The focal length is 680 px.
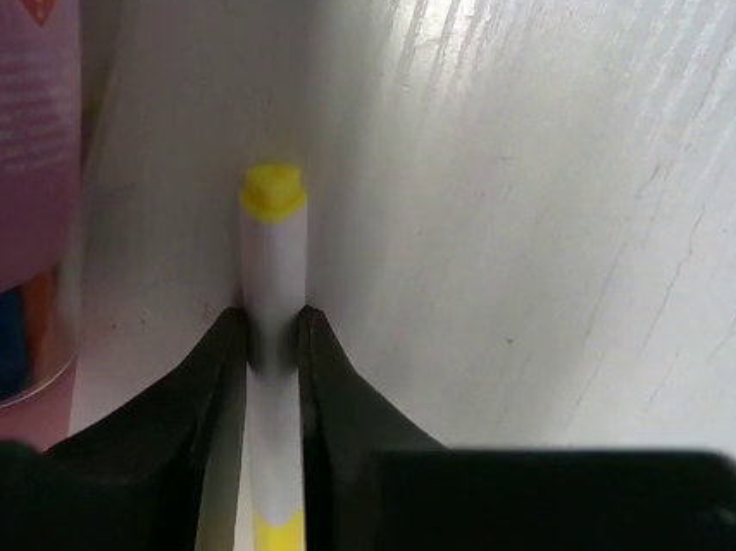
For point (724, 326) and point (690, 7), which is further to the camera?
point (724, 326)

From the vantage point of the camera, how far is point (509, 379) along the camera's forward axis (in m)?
0.16

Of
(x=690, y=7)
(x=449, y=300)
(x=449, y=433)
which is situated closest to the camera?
(x=690, y=7)

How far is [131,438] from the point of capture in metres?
0.08

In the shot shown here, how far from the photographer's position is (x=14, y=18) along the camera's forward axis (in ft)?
0.24

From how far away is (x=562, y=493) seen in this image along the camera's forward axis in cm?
3.4

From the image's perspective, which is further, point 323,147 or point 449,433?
point 449,433

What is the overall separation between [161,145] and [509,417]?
103 mm

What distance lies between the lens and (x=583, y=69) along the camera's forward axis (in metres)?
0.12

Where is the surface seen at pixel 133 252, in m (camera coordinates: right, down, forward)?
(-0.049, -0.005, 0.137)

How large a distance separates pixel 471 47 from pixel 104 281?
3.47 inches

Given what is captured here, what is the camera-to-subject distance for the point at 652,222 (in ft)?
0.46

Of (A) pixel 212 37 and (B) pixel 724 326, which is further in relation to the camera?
(B) pixel 724 326

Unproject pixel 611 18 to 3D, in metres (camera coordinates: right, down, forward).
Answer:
(0.042, -0.044, 0.118)

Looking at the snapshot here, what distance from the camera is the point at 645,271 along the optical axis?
146 mm

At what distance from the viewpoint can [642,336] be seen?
0.16 m

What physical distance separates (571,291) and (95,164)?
10.2 cm

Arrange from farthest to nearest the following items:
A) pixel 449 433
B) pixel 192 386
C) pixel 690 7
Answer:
1. pixel 449 433
2. pixel 690 7
3. pixel 192 386

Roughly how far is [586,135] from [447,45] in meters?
0.03

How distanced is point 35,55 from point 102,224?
59 millimetres

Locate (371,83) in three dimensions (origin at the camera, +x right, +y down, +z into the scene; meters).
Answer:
(0.001, -0.035, 0.122)

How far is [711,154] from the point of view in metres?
0.13

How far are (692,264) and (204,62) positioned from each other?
0.11m
